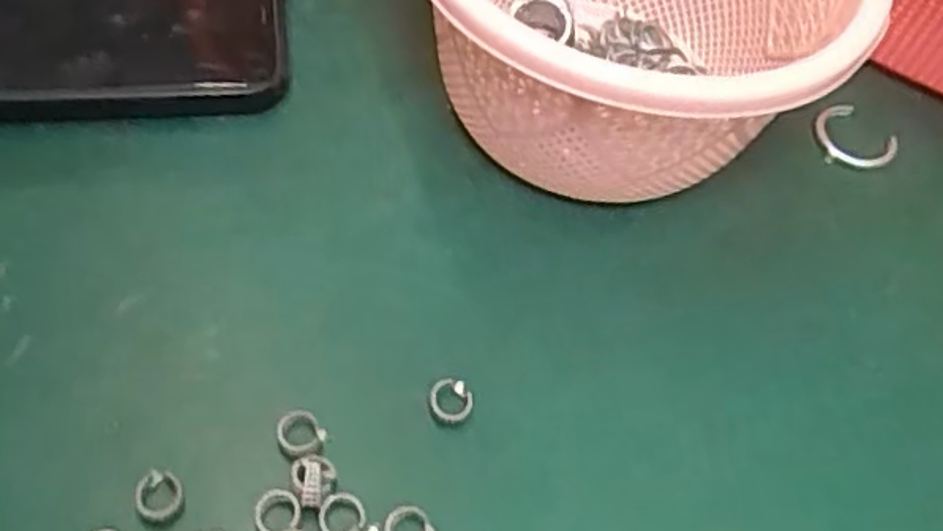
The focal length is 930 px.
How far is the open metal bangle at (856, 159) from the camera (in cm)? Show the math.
Edge pixels: (814, 138), (898, 138)
Actual span ≈ 3.3 cm
Span in the image = 898 − 814 = 84 px
Distance = focal length × actual span ÷ span in the image = 930 × 3.3 ÷ 84 = 36.5 cm
